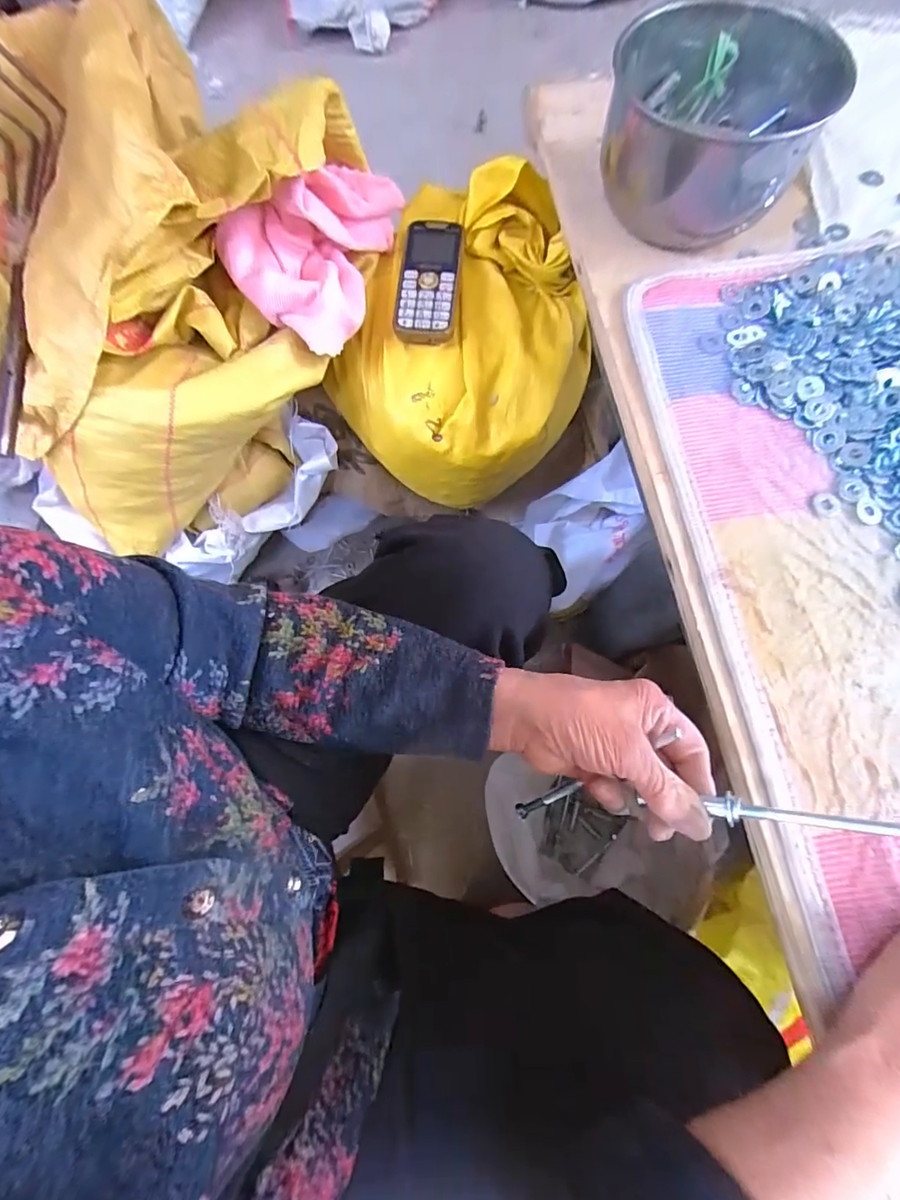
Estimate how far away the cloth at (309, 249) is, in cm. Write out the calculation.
Endpoints: (377, 174), (311, 351)
True size ≈ 17.5 cm
Size in pixels = √((377 - 311)² + (351 - 174)²) = 189 px
Focal length ≈ 480 px
Depth = focal length · true size / size in pixels = 480 · 17.5 / 189 = 44.4 cm
